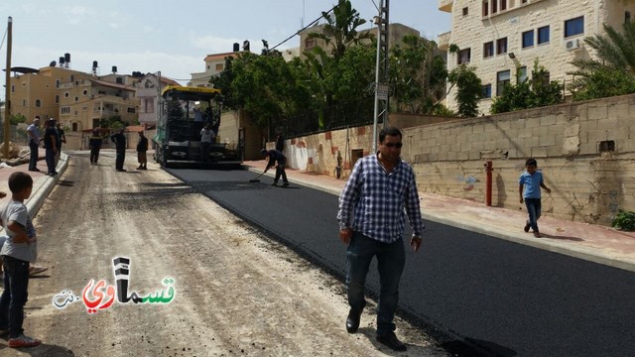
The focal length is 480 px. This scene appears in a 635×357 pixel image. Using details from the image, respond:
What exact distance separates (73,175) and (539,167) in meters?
12.9

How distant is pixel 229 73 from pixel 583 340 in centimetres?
3011

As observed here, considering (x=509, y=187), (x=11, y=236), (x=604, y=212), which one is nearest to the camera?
(x=11, y=236)

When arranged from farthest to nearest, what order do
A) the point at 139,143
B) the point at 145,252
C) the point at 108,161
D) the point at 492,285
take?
the point at 108,161, the point at 139,143, the point at 145,252, the point at 492,285

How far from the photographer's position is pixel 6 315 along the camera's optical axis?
12.5 ft

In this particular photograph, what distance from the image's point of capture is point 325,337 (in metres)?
3.86

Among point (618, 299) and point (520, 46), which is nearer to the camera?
point (618, 299)

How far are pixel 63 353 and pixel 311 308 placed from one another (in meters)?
2.04

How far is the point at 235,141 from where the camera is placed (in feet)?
98.3

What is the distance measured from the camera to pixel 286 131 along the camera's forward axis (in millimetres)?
25766

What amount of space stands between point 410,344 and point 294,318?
1.04m

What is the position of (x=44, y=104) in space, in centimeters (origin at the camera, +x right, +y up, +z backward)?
(-3981, 1076, -7019)

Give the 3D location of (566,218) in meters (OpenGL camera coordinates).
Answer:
(5.17, -0.84, -10.02)

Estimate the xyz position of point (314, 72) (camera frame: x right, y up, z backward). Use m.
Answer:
(-0.17, 5.11, -23.30)

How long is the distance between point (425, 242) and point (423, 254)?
0.89 m

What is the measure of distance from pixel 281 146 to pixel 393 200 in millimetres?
14697

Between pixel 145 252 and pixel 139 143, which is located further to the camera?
pixel 139 143

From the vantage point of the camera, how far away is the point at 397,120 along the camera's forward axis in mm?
15719

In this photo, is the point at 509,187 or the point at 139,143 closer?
the point at 509,187

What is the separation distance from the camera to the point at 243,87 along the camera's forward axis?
26.5m

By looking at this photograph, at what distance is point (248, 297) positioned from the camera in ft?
15.6

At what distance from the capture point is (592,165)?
9.50m

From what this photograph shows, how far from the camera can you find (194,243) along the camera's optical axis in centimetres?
696
